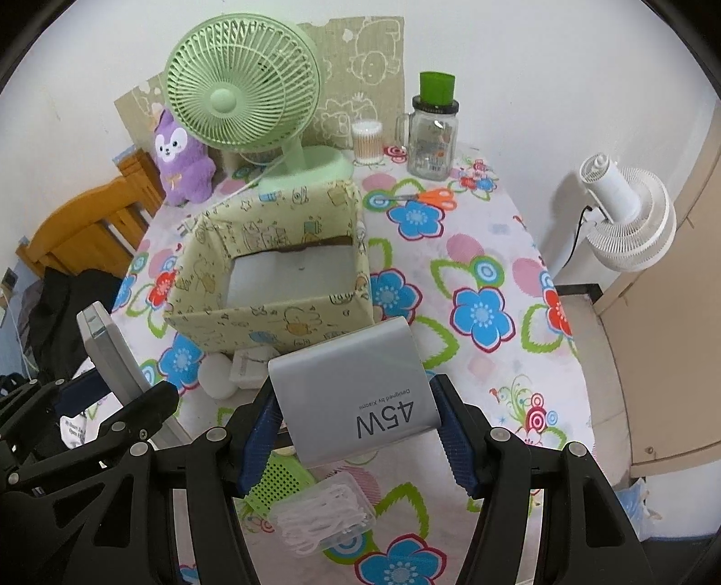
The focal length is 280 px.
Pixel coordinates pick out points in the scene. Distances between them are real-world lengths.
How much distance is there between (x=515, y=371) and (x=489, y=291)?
105mm

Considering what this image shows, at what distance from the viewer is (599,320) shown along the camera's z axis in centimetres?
101.7

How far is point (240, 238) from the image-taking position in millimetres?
331

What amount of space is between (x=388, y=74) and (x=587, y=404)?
59.5cm

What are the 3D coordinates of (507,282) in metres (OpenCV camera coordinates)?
(0.188, -0.015, 0.323)

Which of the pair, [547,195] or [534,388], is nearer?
[534,388]

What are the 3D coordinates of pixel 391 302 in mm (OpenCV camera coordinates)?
(36, 11, 320)

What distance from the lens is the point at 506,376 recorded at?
0.26 meters

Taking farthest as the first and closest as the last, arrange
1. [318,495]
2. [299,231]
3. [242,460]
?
[299,231], [318,495], [242,460]

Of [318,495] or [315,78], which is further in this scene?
[315,78]

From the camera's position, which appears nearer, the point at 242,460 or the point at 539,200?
the point at 242,460

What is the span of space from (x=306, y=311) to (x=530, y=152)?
0.65m

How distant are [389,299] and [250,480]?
0.886ft

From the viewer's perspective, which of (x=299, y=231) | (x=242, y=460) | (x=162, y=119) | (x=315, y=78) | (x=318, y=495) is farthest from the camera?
(x=162, y=119)

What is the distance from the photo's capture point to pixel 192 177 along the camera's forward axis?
431 mm

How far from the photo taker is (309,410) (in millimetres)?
93

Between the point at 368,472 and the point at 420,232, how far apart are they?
1.000ft

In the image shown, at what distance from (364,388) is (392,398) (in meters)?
0.01

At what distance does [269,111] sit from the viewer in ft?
0.86

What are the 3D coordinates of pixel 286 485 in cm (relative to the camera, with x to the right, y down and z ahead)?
(-7.0, 18.2, 21.2)

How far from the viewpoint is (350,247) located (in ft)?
1.17

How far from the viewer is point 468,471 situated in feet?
0.21

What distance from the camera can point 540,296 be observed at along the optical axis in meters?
0.31
